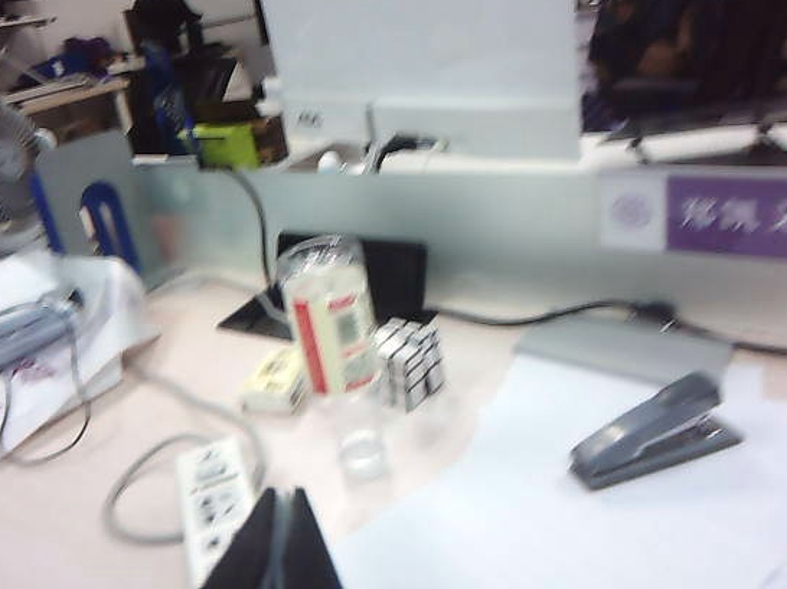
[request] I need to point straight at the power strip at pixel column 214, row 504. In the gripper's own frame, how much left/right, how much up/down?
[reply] 9.3 cm to the left; 34.1 cm down
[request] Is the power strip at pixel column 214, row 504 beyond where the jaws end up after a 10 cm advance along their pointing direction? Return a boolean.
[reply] True
